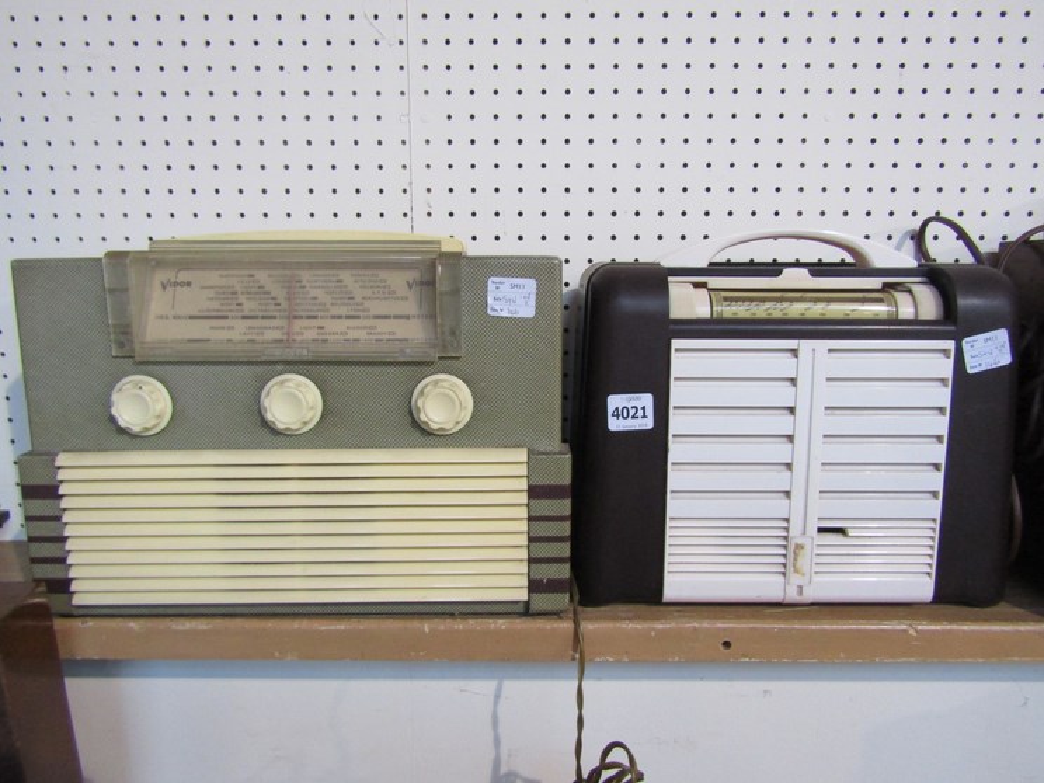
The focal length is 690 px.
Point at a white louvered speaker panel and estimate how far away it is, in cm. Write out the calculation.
Location: (293, 525)
Edge pixels: (66, 529), (525, 525)
Size in the image = sqrt((525 - 66)**2 + (529 - 525)**2) = 459 px
Real size ~ 30.8 cm
Distance from the camera = focal length * real size / size in the image = 690 * 30.8 / 459 = 46.3 cm
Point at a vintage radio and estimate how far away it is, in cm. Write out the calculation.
Location: (295, 428)
Edge pixels: (30, 416), (560, 437)
Size in the image = sqrt((560 - 30)**2 + (437 - 416)**2) = 530 px
Real size ~ 35.0 cm
Distance from the camera = focal length * real size / size in the image = 690 * 35.0 / 530 = 45.6 cm
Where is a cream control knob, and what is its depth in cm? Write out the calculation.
Location: (442, 403)
Edge pixels: (413, 396), (472, 410)
Size in the image = sqrt((472 - 413)**2 + (410 - 396)**2) = 61 px
Real size ~ 3.9 cm
Distance from the camera = focal length * real size / size in the image = 690 * 3.9 / 61 = 44.1 cm
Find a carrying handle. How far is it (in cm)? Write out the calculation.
Location: (837, 240)
Edge pixels: (657, 260), (915, 260)
Size in the image = 915 - 657 = 258 px
Real size ~ 19.0 cm
Distance from the camera = focal length * real size / size in the image = 690 * 19.0 / 258 = 50.8 cm
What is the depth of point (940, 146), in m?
0.583
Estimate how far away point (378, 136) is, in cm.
58.3
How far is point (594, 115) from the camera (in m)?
0.578
